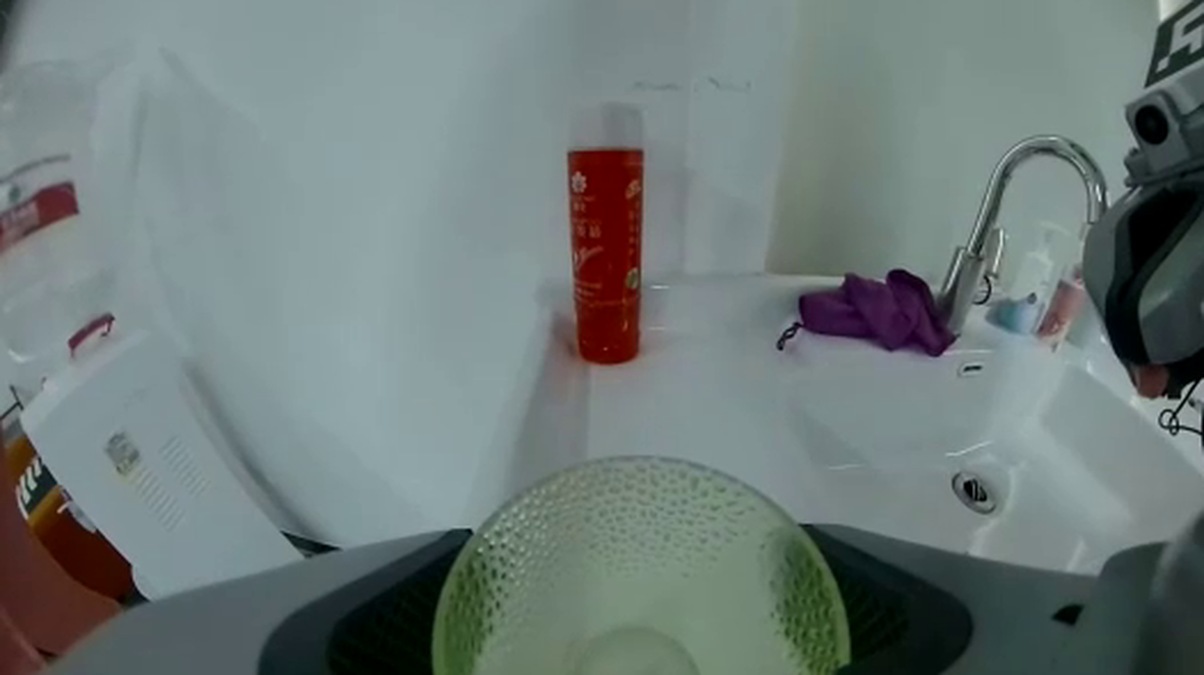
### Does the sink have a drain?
Yes, it does.

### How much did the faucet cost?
Can't tell from the photo.

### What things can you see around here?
A bottle, a cloth, a sink, a faucet, a textured cup-like container and gripper jaws.

### Can I get the width of the tall red plastic bottle at (603,261) (cm)? Number only.
5.3

